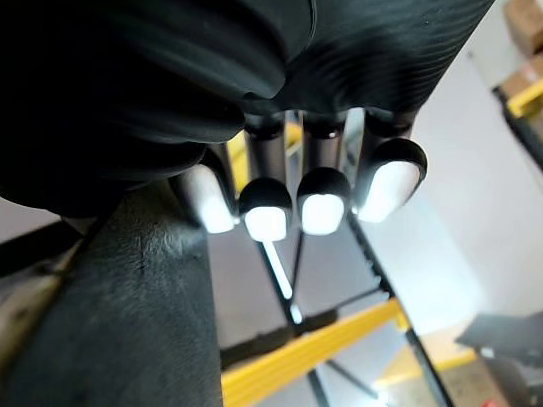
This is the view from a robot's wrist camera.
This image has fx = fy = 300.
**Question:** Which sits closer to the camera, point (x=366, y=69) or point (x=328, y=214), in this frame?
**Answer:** Point (x=366, y=69).

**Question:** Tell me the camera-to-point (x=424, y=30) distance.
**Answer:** Approximately 0.064 m.

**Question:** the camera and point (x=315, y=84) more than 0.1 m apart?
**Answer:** No.

